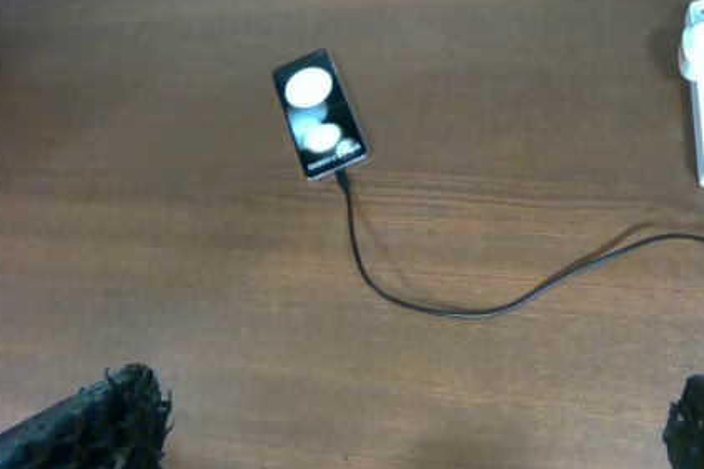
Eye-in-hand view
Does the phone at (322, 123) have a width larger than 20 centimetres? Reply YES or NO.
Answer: NO
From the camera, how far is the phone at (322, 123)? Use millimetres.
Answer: 598 millimetres
